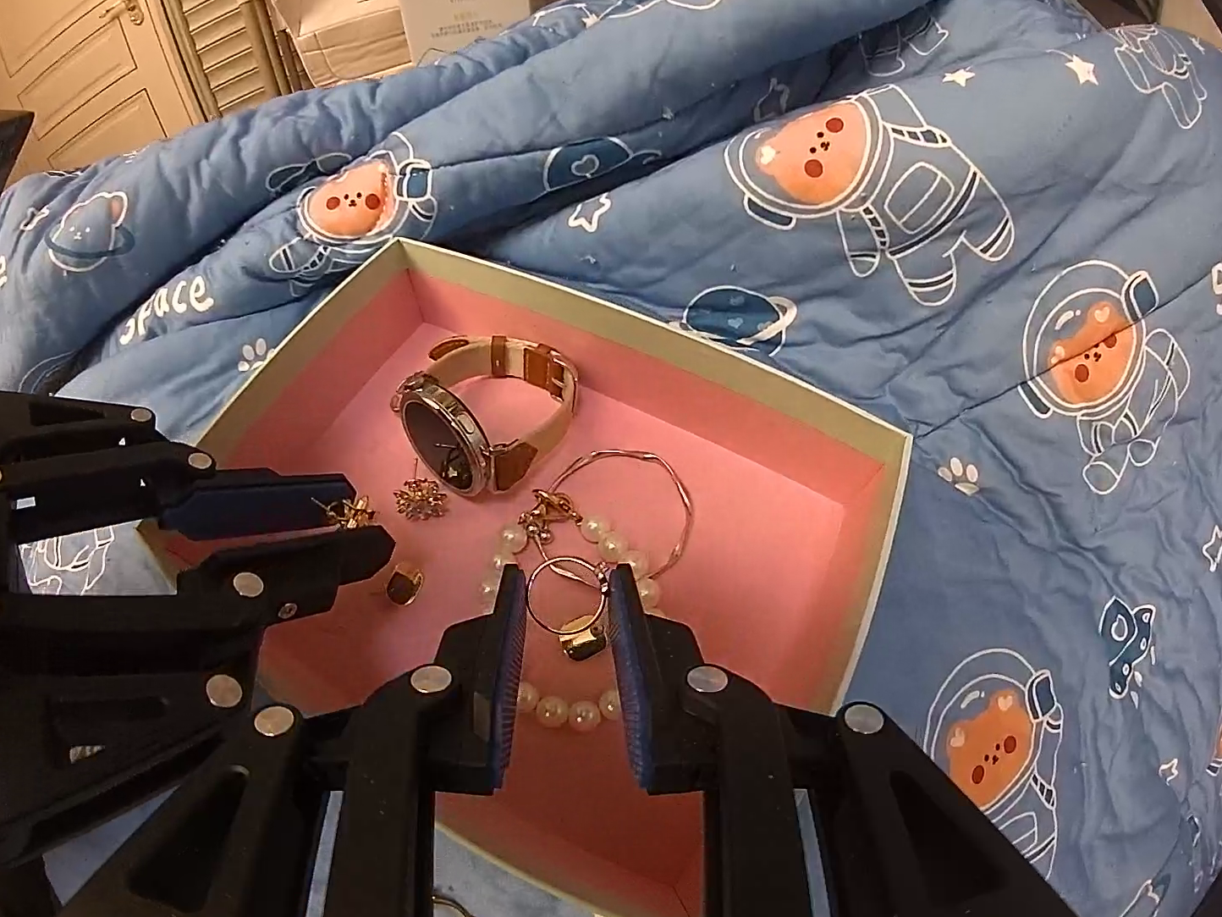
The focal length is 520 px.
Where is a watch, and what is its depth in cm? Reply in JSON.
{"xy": [445, 435], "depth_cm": 16.0}
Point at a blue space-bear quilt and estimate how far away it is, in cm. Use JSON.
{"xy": [840, 140], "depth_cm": 14.6}
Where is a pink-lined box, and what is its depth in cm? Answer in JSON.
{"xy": [793, 477], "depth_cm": 17.7}
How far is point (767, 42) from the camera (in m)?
0.154
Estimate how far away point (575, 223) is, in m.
0.218
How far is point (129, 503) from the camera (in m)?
0.100
